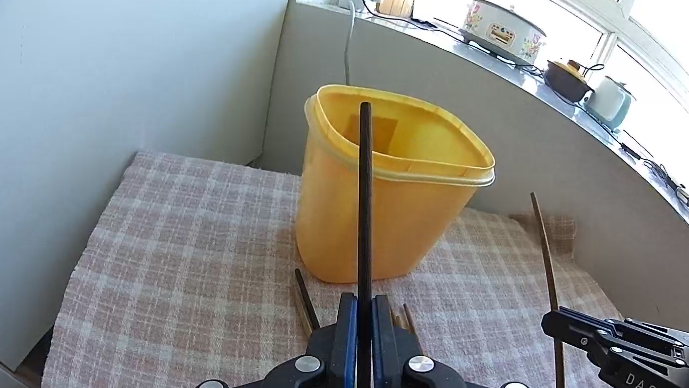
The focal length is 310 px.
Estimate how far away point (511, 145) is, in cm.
40.6
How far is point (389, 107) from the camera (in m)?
0.27
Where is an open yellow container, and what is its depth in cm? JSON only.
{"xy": [386, 189], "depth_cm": 18.9}
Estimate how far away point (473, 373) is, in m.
0.24
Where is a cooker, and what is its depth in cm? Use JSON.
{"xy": [504, 31], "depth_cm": 65.2}
